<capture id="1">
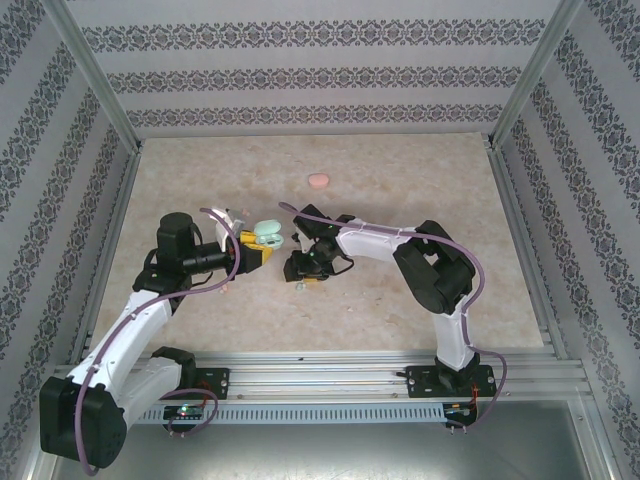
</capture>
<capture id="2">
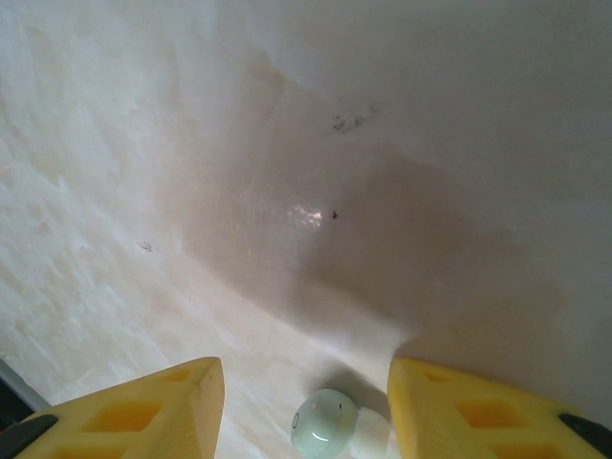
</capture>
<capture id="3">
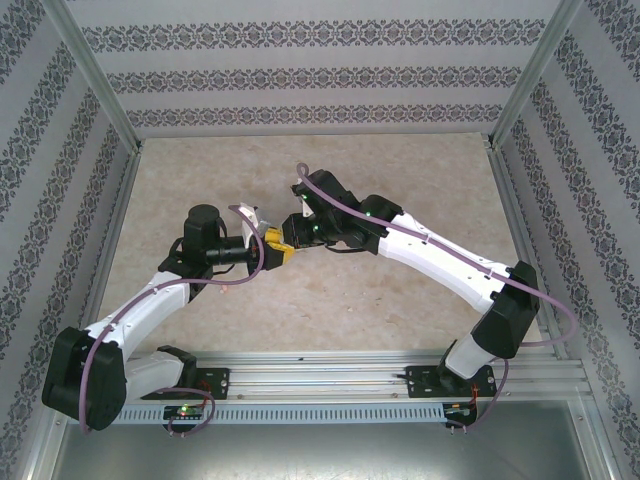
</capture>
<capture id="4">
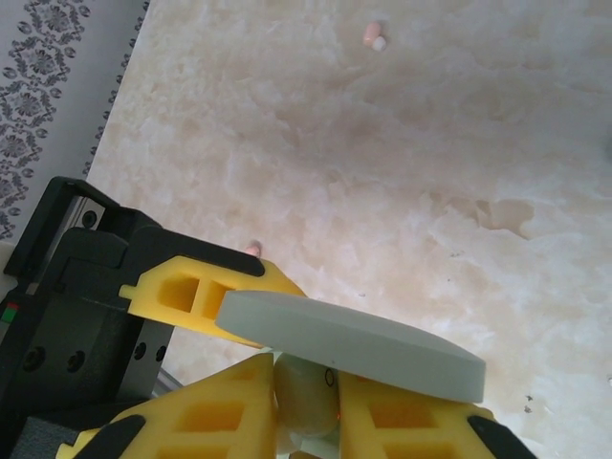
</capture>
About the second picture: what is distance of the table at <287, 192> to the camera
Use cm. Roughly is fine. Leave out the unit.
9
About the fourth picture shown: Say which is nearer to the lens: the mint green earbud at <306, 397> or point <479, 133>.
mint green earbud at <306, 397>
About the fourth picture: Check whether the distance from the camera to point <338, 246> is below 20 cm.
no
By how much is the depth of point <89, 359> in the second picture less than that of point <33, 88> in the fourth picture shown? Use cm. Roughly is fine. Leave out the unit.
32
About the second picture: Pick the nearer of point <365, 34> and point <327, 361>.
point <365, 34>
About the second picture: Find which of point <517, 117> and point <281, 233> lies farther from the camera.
point <281, 233>
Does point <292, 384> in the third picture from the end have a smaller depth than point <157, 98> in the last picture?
yes
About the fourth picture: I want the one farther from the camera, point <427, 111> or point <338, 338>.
point <427, 111>
